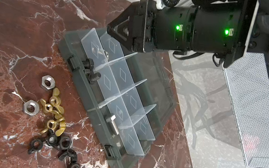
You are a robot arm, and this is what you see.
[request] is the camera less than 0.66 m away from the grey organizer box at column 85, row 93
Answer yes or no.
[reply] yes
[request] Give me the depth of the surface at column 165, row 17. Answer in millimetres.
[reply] 249 mm from the camera.
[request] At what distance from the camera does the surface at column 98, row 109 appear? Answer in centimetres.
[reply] The camera is 32.0 cm from the surface at column 98, row 109.
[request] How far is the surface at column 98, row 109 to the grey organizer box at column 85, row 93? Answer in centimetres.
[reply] It comes to 4.0 cm.
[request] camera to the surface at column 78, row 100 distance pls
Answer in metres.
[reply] Roughly 0.343 m from the viewpoint.
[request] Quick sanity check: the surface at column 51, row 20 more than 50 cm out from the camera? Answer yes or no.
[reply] no
